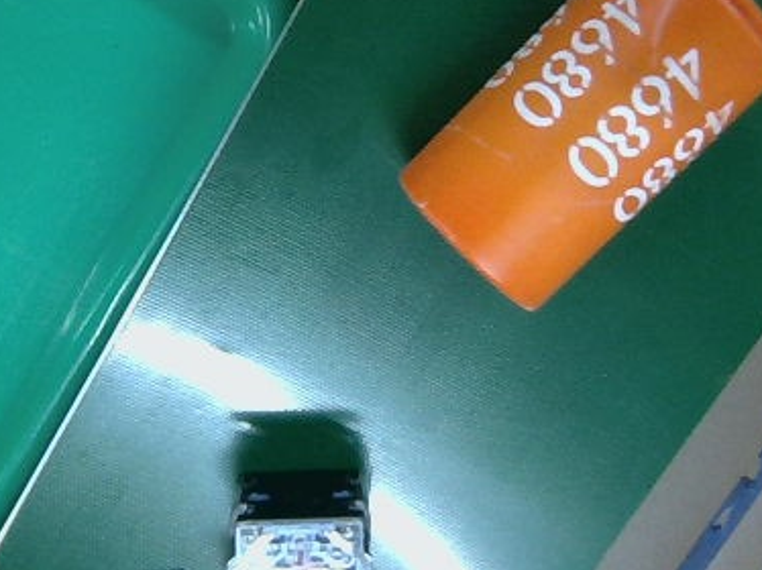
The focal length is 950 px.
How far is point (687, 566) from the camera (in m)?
0.357
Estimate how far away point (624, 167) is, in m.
0.204
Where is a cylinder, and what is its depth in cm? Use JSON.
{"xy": [661, 51], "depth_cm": 19.9}
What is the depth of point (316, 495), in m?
0.253
